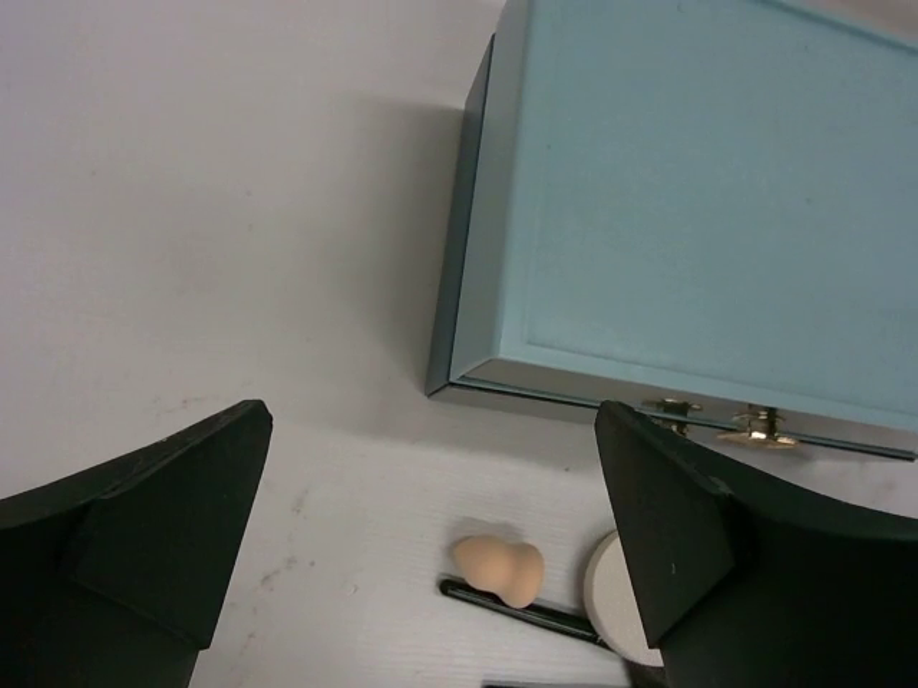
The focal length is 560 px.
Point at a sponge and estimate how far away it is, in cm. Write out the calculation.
Location: (498, 568)
Edges: (483, 591), (509, 540)
Size in pixels = √((509 − 483)² + (591 − 540)²) = 57 px
Physical size ≈ 3.5 cm
Depth = focal length × physical size ÷ size in pixels = 560 × 3.5 ÷ 57 = 34.4 cm
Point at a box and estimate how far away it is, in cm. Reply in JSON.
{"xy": [689, 201], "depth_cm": 27.2}
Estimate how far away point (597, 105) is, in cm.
27.0
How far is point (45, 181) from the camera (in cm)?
35.8
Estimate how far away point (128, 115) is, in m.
0.378
